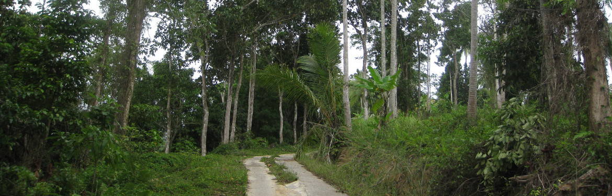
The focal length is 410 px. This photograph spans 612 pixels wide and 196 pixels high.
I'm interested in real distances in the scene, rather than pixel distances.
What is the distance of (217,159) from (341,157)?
5516mm

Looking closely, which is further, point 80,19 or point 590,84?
point 80,19

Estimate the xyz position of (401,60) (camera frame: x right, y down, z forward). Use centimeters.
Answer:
(676, -267, 2908)

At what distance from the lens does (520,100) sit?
6.42 meters

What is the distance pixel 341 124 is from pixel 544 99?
7.23 meters

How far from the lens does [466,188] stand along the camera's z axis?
20.5 feet

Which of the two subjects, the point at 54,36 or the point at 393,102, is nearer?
the point at 54,36

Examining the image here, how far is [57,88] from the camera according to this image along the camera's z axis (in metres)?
5.78

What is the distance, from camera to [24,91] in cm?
525

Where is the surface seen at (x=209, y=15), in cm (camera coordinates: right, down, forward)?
(-457, -389, 1947)

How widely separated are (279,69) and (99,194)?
755 centimetres

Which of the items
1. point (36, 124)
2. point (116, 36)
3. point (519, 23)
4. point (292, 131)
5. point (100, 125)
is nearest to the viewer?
point (36, 124)

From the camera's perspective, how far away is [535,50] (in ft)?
34.9

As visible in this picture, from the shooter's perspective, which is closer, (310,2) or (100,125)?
(100,125)

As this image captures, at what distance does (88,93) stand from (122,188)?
1671 mm

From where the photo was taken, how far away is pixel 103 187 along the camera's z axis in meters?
6.09

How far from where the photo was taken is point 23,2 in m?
7.08

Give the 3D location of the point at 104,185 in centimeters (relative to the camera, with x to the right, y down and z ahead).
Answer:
(-305, 132, 620)

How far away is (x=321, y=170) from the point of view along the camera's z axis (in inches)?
396

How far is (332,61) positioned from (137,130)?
6.21 m

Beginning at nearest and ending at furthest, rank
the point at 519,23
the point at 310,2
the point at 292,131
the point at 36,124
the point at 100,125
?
the point at 36,124 → the point at 100,125 → the point at 519,23 → the point at 310,2 → the point at 292,131

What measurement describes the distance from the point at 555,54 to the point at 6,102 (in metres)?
7.18

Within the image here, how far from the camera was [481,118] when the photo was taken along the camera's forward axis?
10883 millimetres
